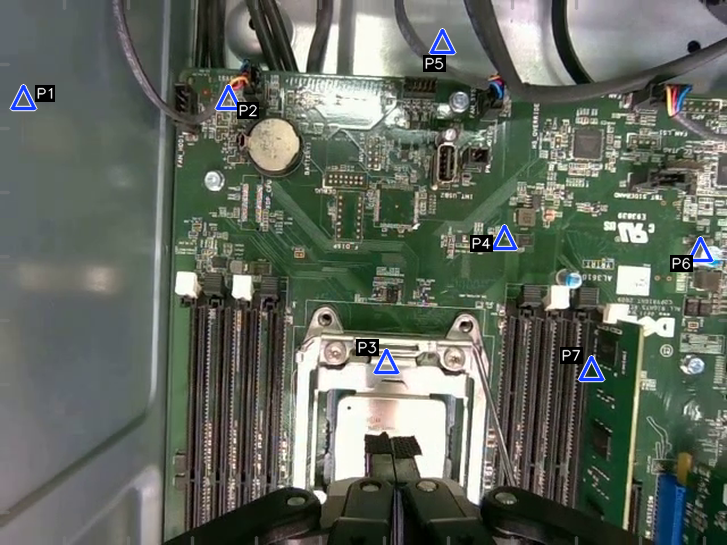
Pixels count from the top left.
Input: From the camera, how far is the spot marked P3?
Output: 174 mm
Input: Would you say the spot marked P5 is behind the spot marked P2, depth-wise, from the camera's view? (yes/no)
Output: Yes
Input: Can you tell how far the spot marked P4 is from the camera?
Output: 178 mm
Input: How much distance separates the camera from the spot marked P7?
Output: 172 mm
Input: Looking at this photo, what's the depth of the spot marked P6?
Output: 171 mm
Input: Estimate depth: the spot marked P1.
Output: 102 mm
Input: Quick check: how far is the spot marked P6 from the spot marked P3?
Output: 128 mm
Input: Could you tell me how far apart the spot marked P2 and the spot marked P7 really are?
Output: 169 mm
